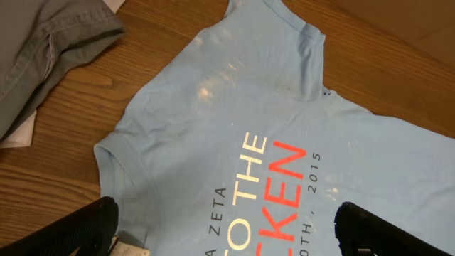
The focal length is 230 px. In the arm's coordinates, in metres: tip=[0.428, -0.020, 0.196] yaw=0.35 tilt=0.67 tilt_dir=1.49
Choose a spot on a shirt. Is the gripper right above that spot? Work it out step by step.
Shirt: at (239, 152)
Where the gripper would land: (176, 177)
Offset right in the image: about 0.081 m
Offset up in the image: about 0.032 m
Image right, in the arm's axes = (cos(yaw), sin(yaw)) = (cos(0.35), sin(0.35)) = (0.939, 0.343)
Image up, in the arm's axes = (-sin(yaw), cos(yaw)) = (-0.343, 0.939)
Move = offset right * image right + offset up * image up = 0.081 * (0.939, 0.343) + 0.032 * (-0.343, 0.939) = (0.065, 0.058) m
Goal = tip + move = (0.428, -0.020) + (0.065, 0.058) = (0.493, 0.038) m
Length of the move = sqrt(0.065^2 + 0.058^2) = 0.087 m
Lined up (within 0.02 m)? 0.087 >= 0.02, so no
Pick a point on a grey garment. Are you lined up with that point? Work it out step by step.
Grey garment: at (57, 32)
Where the gripper would land: (176, 177)
Offset right in the image: about -0.119 m
Offset up in the image: about 0.136 m
Image right, in the arm's axes = (cos(yaw), sin(yaw)) = (cos(0.35), sin(0.35)) = (0.939, 0.343)
Image up, in the arm's axes = (-sin(yaw), cos(yaw)) = (-0.343, 0.939)
Move = offset right * image right + offset up * image up = -0.119 * (0.939, 0.343) + 0.136 * (-0.343, 0.939) = (-0.158, 0.087) m
Goal = tip + move = (0.428, -0.020) + (-0.158, 0.087) = (0.270, 0.067) m
Length of the move = sqrt((-0.158)^2 + 0.087^2) = 0.180 m
Lined up (within 0.02 m)? 0.180 >= 0.02, so no
